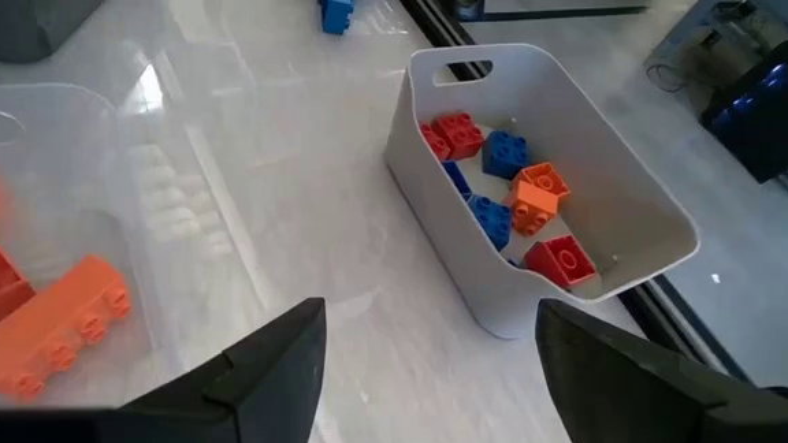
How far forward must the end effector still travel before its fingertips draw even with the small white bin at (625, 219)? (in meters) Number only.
0.21
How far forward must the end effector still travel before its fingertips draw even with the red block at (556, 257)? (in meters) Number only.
0.17
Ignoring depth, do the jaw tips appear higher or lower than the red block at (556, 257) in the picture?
lower
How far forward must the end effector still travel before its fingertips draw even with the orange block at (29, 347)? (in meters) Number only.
0.06
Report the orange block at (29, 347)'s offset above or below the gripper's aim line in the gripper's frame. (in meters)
0.05 down
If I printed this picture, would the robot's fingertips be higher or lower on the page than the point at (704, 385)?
higher
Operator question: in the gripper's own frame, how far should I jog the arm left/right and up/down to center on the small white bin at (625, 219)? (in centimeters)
16 to the right / 4 down
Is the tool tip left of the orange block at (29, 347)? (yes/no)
no
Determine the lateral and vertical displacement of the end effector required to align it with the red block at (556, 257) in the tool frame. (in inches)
4 to the right / 2 down
